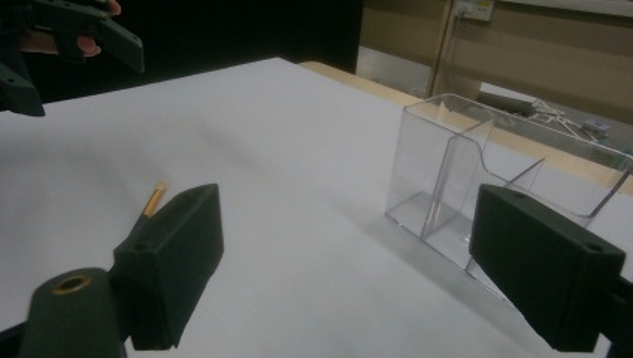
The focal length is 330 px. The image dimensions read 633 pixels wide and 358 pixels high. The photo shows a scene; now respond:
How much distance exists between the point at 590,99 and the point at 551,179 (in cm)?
138.4

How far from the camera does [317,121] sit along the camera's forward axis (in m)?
0.439

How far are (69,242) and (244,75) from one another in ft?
1.311

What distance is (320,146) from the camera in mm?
385

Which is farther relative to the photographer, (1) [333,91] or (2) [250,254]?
(1) [333,91]

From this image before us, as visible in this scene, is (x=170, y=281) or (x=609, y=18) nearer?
(x=170, y=281)

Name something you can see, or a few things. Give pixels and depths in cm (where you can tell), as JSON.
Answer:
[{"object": "container", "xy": [479, 179]}, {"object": "pencil", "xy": [153, 202], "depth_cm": 29.2}]

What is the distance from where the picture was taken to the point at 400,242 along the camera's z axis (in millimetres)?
265

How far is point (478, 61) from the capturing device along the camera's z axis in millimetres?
1447

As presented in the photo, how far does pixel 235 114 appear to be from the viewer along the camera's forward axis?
450 mm

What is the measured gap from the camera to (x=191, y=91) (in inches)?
20.01

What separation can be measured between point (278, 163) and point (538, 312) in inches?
11.82

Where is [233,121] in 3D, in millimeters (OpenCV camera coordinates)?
(-110, -76, 433)

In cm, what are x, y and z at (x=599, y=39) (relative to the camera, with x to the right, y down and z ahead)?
(99.6, -49.0, 113.5)

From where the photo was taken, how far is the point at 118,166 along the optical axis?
344 millimetres

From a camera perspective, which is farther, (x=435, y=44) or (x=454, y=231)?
(x=435, y=44)

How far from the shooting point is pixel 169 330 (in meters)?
0.066

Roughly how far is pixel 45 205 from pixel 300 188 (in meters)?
0.233
